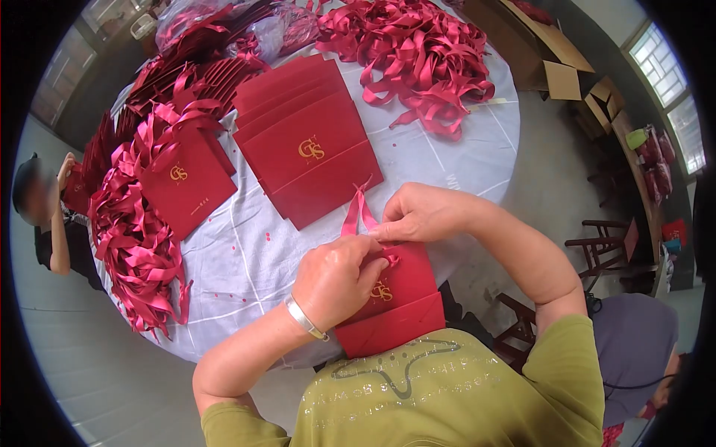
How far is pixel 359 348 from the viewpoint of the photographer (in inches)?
10.56

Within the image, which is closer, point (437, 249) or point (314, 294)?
point (314, 294)

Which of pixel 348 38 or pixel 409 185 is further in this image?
pixel 348 38

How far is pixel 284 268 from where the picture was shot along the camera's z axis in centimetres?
29.6

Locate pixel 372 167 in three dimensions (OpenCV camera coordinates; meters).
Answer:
(0.011, -0.078, 0.297)

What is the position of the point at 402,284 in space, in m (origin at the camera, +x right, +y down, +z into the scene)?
(0.047, 0.072, 0.272)

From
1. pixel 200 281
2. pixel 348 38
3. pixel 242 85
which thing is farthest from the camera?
pixel 348 38

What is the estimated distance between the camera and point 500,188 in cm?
32.6

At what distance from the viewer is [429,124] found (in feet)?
1.090

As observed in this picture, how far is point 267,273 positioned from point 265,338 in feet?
0.399

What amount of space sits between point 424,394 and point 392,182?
0.274m

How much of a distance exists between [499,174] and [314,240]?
318mm

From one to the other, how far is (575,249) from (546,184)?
1.957ft

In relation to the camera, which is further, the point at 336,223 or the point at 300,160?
the point at 336,223

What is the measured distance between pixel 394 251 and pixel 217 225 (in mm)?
266

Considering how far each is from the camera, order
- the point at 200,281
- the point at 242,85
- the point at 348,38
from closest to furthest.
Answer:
the point at 242,85 < the point at 200,281 < the point at 348,38

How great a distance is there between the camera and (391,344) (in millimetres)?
271

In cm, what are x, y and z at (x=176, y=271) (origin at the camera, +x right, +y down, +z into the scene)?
(-31.2, 7.6, 28.3)

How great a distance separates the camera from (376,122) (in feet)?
1.111

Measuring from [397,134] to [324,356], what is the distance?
0.344m

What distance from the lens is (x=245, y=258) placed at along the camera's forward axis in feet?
0.976

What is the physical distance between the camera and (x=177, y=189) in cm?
27.1

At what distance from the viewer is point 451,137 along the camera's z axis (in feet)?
1.103
